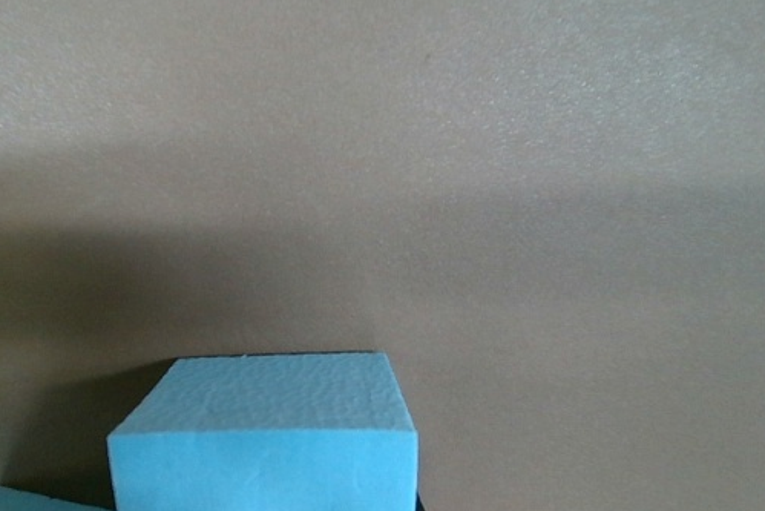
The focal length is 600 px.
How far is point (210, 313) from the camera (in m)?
0.168
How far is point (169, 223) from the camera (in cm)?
16.5
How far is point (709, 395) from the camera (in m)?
0.176
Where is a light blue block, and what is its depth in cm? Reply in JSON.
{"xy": [265, 470], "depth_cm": 10.8}
